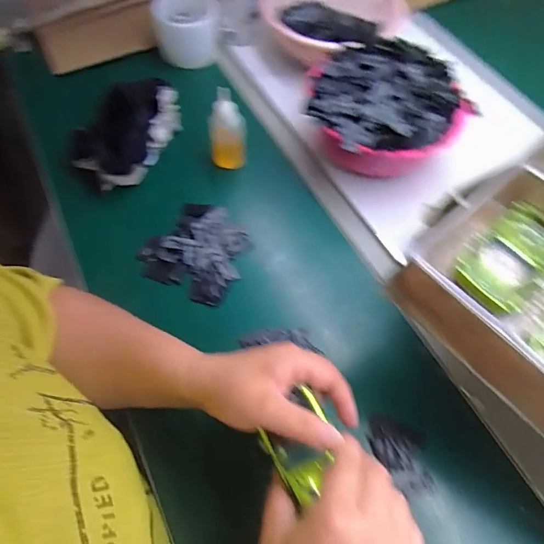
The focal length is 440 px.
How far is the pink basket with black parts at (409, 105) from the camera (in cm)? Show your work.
Edge pixels: (324, 152), (450, 69)
Actual size ~ 19.6 cm
Size in the image = sqrt((450 - 324)**2 + (152 - 69)**2) = 151 px
Distance from the camera = focal length * actual size / size in the image = 440 * 19.6 / 151 = 57.1 cm
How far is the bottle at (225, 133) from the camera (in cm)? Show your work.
Edge pixels: (227, 87), (227, 169)
Actual size ~ 10.6 cm
Size in the image = 169 - 87 = 82 px
Distance from the camera = focal length * actual size / size in the image = 440 * 10.6 / 82 = 56.9 cm
